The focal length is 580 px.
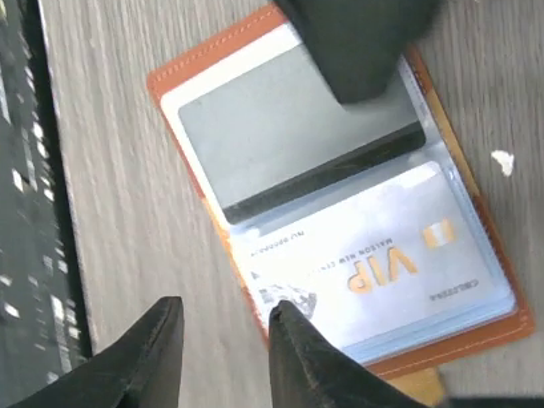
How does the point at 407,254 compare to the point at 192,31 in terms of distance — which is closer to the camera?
the point at 407,254

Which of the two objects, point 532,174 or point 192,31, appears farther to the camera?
point 192,31

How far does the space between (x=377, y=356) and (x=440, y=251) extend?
0.049 metres

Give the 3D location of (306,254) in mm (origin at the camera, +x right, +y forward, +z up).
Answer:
(14, 231, -20)

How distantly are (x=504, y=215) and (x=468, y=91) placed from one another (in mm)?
49

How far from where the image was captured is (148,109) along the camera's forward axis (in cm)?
25.6

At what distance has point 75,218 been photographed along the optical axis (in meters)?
0.272

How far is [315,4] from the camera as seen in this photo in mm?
124

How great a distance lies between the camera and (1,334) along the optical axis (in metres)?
0.290

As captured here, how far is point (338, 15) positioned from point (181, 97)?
124 mm

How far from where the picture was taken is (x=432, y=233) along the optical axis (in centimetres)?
21.8

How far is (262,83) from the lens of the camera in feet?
0.742

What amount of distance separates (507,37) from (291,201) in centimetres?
9.8

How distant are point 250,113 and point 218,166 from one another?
25mm

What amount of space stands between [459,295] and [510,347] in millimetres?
34

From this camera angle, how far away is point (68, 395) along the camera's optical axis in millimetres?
81

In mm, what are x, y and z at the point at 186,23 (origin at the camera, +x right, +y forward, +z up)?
(-36, 247, 76)

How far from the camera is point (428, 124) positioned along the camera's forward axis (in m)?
0.219

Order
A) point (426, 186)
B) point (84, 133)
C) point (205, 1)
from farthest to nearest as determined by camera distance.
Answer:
point (84, 133)
point (205, 1)
point (426, 186)

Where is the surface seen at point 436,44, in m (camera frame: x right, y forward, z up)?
(0.061, 0.223, 0.059)

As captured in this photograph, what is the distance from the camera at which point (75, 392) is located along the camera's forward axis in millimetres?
82

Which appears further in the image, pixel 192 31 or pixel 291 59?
pixel 192 31

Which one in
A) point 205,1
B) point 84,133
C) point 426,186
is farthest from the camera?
point 84,133
